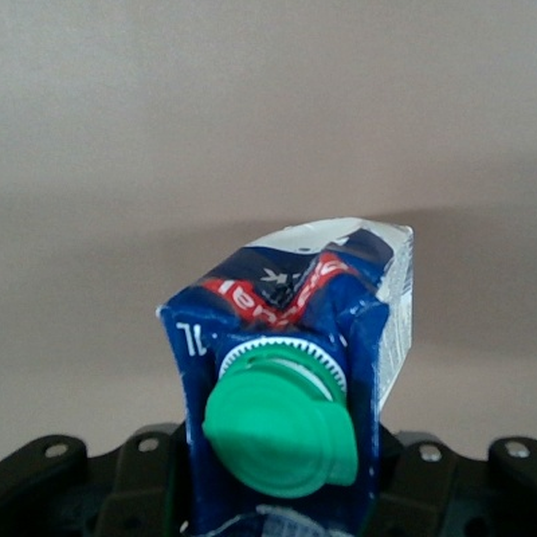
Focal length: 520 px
Q: Planning a pinch grasp on the green cap seen at 279,428: how wide is it (m)?
A: approx. 0.033 meters
